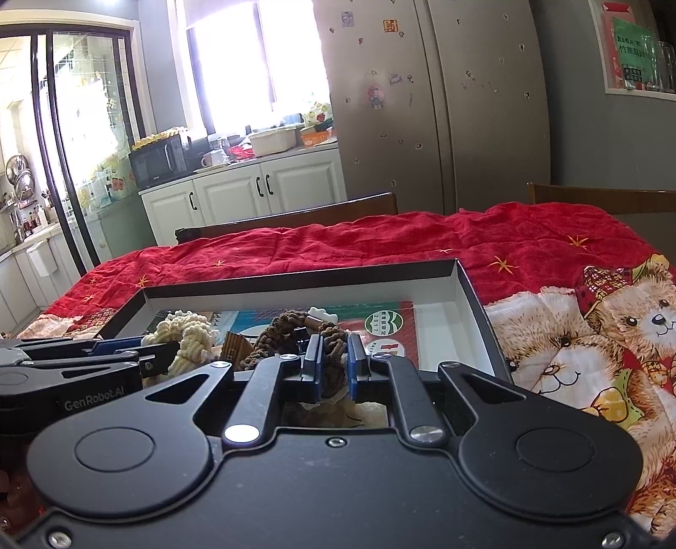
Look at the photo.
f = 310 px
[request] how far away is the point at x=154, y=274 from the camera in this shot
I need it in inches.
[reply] approximately 16.2 in
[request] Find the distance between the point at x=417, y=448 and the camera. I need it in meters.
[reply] approximately 0.052 m
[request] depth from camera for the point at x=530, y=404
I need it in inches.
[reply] approximately 2.3 in
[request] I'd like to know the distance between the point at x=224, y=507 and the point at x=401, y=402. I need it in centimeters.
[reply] approximately 4.6 cm
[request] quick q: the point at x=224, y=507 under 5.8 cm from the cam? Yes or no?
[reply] yes
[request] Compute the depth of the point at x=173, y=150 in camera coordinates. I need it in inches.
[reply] approximately 63.3 in
